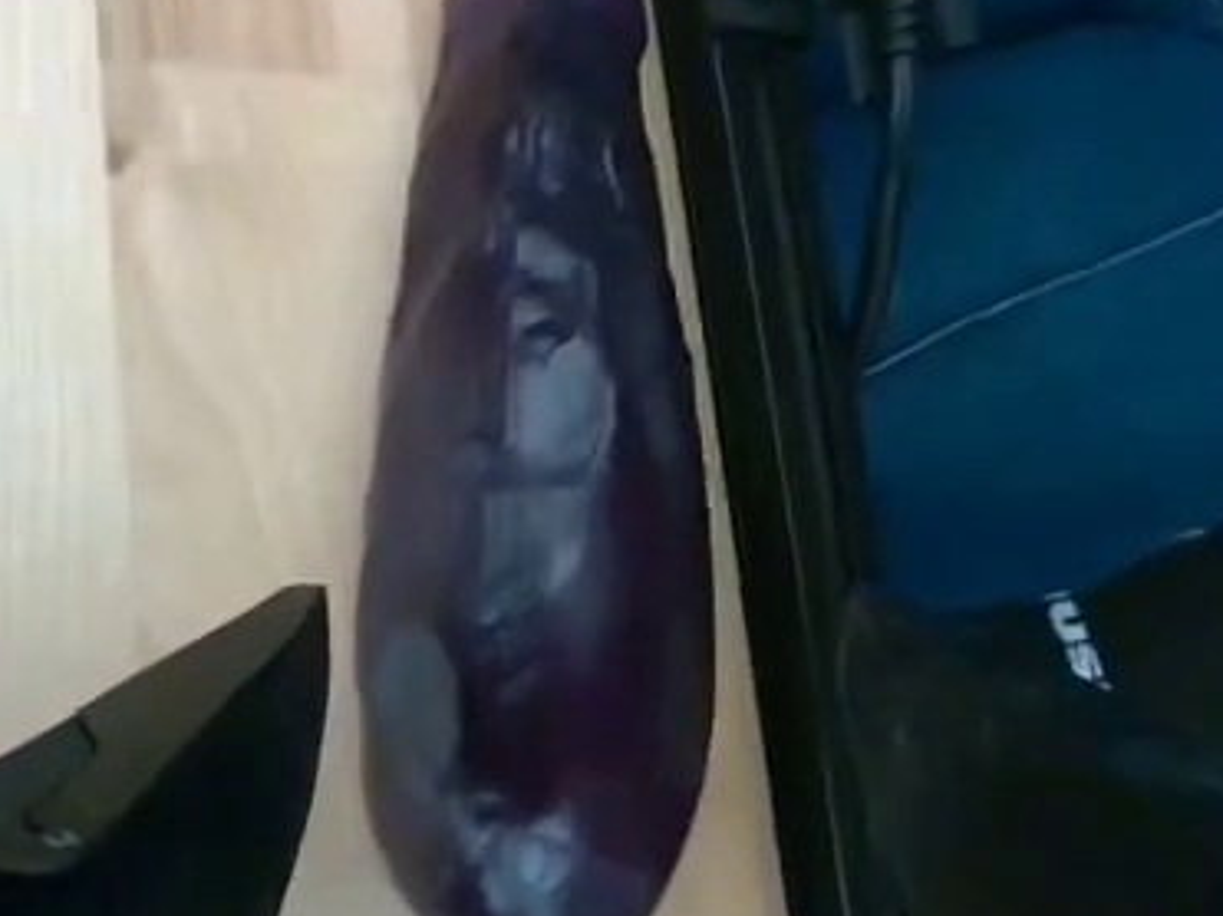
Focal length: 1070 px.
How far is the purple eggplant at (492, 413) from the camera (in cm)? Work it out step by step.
Actual span ≈ 4.1 cm
Opposite edges: (380, 413), (693, 413)
Span in the image = 693 - 380 = 313 px
Depth = focal length * actual span / span in the image = 1070 * 4.1 / 313 = 14.0 cm
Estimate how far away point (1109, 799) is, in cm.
6.6
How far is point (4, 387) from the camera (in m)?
0.14
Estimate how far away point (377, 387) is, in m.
0.15
